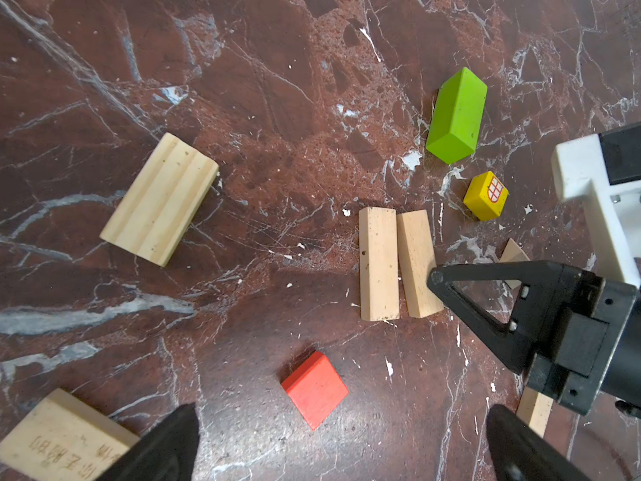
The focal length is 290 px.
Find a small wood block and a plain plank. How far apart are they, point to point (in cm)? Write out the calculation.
Small wood block: pixel (147, 225), depth ≈ 14.6 cm
Plain plank: pixel (66, 442), depth ≈ 12.7 cm
Gap across the image ≈ 9.4 cm
Depth gap = 14.6 − 12.7 = 1.9 cm
Total distance = √(gap across the image² + depth gap²) = √(9.4² + 1.9²) = 9.6 cm
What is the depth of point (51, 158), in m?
0.143
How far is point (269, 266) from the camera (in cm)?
18.6
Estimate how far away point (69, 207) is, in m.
0.145
